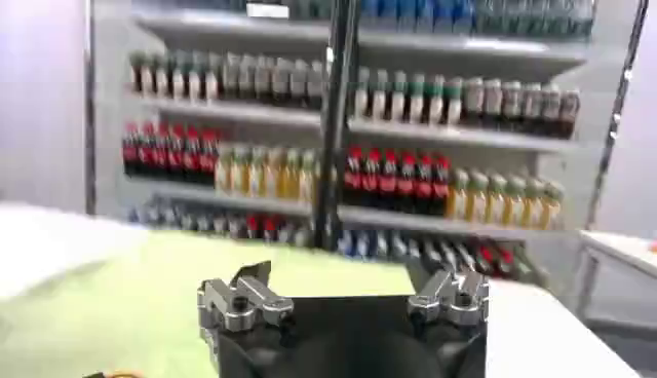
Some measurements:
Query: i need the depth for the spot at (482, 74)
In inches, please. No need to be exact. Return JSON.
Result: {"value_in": 51}
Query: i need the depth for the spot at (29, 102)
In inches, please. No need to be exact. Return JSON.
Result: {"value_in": 79}
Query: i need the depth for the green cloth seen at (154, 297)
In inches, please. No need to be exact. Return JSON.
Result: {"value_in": 15}
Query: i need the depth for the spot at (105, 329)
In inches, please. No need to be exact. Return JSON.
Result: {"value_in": 13}
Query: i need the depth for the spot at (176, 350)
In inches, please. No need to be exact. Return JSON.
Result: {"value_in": 12}
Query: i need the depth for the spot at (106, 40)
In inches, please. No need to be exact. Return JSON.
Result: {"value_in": 54}
